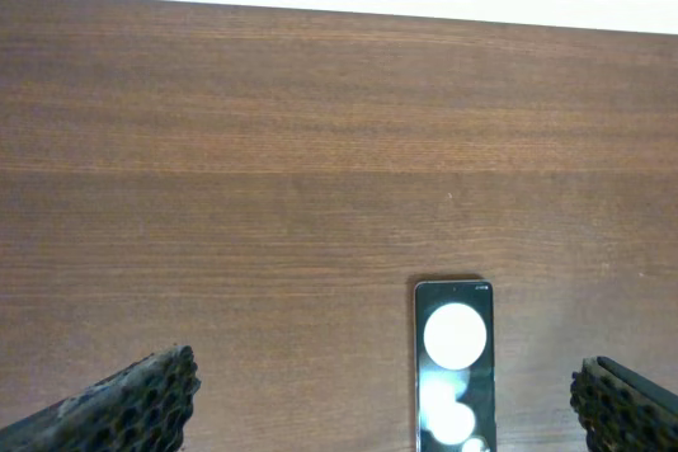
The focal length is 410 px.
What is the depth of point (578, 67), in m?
0.411
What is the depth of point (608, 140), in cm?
41.1
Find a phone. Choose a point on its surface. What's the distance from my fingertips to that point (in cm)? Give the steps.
Where the fingertips would meet: pixel (390, 375), depth ≈ 9.5 cm
Phone: pixel (453, 351), depth ≈ 36.1 cm
Ahead = object depth - fingertip depth = 36.1 - 9.5 = 26.6 cm
Right of the fingertips ≈ 5.3 cm
Down from the fingertips ≈ 7.3 cm
Total distance = sqrt(ahead^2 + right^2 + down^2) = sqrt(26.6^2 + 5.3^2 + 7.3^2) = 28.1 cm
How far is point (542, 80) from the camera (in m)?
0.403
